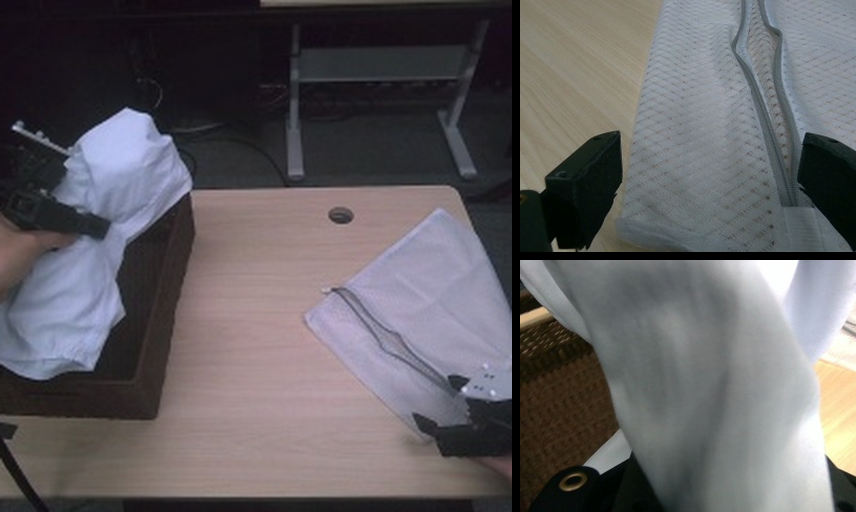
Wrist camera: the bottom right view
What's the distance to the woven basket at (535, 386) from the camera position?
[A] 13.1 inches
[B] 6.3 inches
A
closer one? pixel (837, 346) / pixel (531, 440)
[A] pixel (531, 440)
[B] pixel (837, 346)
A
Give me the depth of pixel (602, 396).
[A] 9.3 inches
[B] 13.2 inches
B
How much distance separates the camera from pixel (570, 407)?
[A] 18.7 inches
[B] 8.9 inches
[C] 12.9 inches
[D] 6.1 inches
C
